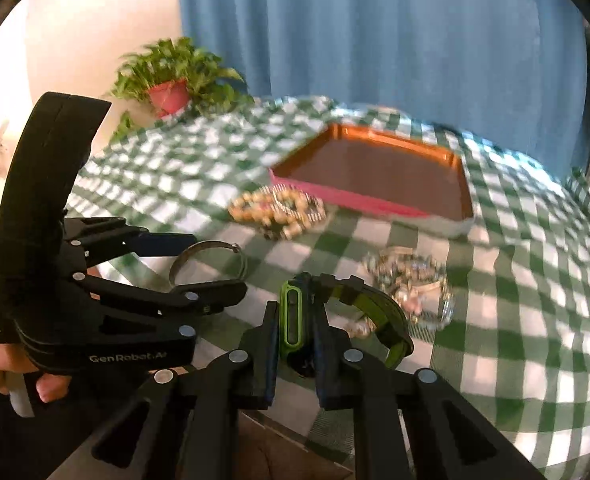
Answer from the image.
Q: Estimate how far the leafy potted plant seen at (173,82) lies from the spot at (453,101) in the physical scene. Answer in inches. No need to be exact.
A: approx 29 in
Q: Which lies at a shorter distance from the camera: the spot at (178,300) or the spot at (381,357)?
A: Going with the spot at (178,300).
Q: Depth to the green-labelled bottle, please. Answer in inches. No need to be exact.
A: I don't see the green-labelled bottle anywhere in the frame.
